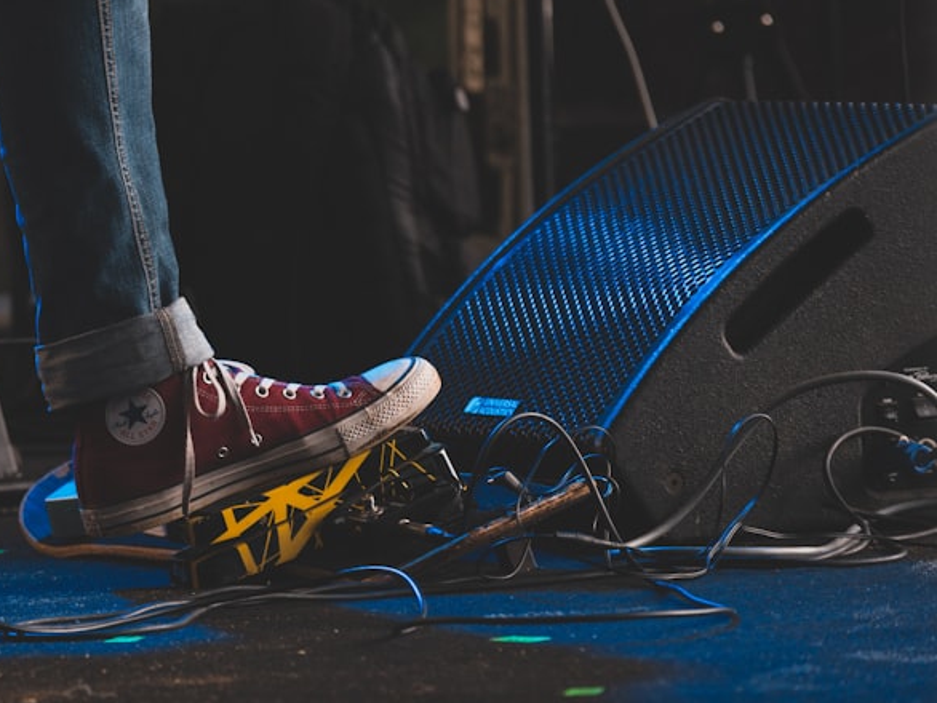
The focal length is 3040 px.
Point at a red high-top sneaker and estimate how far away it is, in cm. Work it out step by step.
Location: (229, 438)
Edges: (75, 476), (440, 384)
Apparent span = √((440 - 75)² + (476 - 384)²) = 376 px
Actual span ≈ 28.7 cm
Depth = focal length · actual span / apparent span = 3040 · 28.7 / 376 = 232.0 cm
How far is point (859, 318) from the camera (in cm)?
255.2
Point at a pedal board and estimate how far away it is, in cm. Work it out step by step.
Location: (312, 512)
Edges: (171, 566), (446, 460)
Apparent span = √((446 - 171)² + (566 - 460)²) = 295 px
Actual span ≈ 23.4 cm
Depth = focal length · actual span / apparent span = 3040 · 23.4 / 295 = 241.1 cm
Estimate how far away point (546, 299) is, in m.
2.642
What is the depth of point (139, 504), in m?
2.310
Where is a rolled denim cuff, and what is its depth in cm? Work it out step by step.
Location: (122, 357)
Edges: (40, 381), (202, 331)
Apparent span = √((202 - 40)² + (381 - 331)²) = 170 px
Actual span ≈ 12.8 cm
Depth = focal length · actual span / apparent span = 3040 · 12.8 / 170 = 228.9 cm
